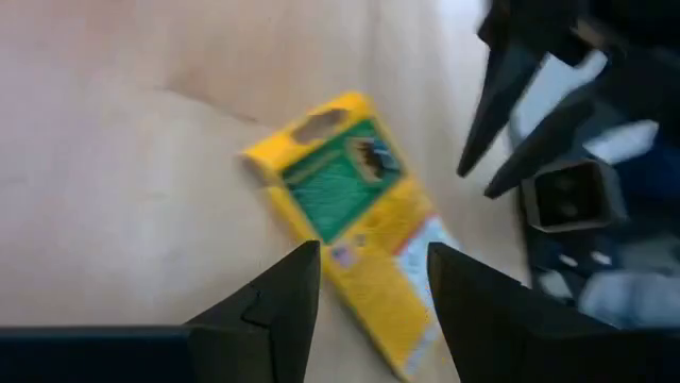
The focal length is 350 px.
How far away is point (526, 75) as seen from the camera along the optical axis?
0.137 metres

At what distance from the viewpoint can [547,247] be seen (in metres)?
0.232

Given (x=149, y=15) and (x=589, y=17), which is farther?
(x=589, y=17)

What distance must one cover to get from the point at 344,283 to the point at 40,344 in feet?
0.342

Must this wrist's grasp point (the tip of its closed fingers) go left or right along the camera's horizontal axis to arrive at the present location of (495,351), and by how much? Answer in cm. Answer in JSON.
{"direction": "right", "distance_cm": 2.0}

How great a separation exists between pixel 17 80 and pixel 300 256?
0.092 meters

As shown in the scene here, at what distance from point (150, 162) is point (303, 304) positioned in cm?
6.9

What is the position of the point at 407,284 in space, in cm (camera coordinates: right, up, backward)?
(2.8, -3.9, -15.1)

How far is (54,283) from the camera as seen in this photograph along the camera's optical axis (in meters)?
0.088

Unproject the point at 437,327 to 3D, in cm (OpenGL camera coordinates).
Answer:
(4.4, -6.2, -16.1)

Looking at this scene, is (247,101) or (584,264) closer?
(247,101)

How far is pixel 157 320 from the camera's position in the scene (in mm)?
99

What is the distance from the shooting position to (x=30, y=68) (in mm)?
96

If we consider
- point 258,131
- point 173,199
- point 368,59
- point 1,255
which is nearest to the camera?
point 1,255

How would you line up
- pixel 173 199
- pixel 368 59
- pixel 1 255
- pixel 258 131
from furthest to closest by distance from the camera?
pixel 368 59
pixel 258 131
pixel 173 199
pixel 1 255

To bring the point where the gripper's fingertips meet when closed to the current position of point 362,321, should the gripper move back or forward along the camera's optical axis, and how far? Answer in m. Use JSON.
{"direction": "forward", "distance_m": 0.026}

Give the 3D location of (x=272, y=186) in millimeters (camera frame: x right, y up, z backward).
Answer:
(-26, 3, -128)

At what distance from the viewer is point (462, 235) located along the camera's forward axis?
0.652 feet

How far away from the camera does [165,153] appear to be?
11.3 cm

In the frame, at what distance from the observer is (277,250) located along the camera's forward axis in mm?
128

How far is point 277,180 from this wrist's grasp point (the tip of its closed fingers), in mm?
45

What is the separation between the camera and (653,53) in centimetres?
12.9

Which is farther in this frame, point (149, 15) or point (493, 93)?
point (493, 93)

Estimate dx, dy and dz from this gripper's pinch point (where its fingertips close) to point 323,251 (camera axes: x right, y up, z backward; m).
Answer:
(-0.017, -0.002, -0.021)

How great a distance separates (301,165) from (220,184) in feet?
0.101

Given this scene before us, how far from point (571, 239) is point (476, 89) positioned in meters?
0.121

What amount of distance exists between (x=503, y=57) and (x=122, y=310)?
0.161 meters
